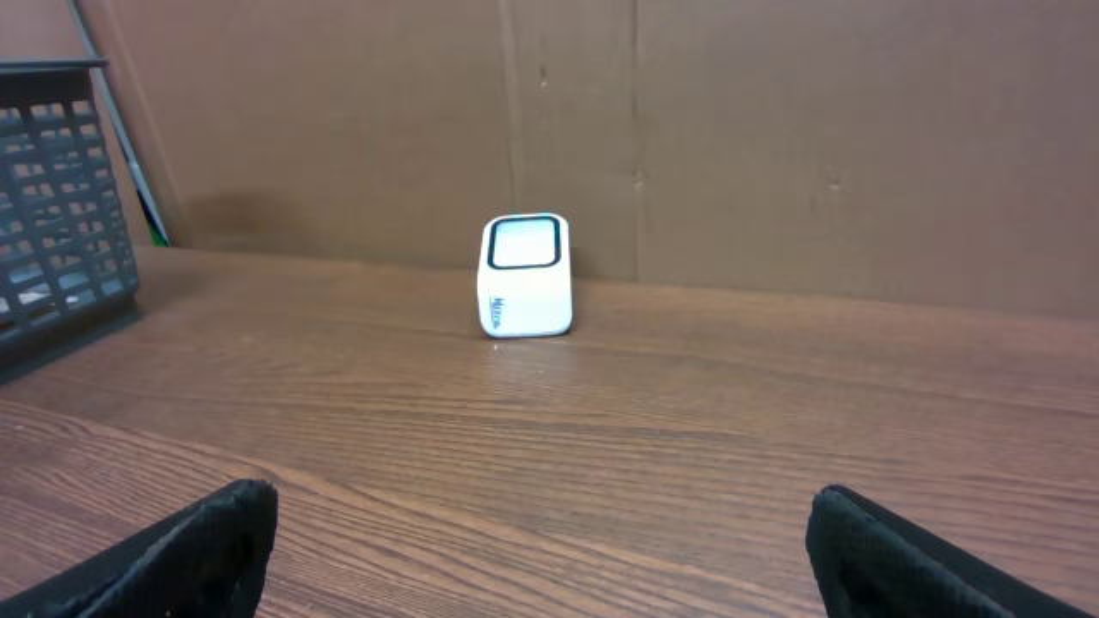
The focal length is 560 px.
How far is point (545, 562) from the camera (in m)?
0.307
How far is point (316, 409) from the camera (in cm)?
45.9
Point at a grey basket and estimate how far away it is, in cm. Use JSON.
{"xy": [66, 251], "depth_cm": 56.1}
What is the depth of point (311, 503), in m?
0.360
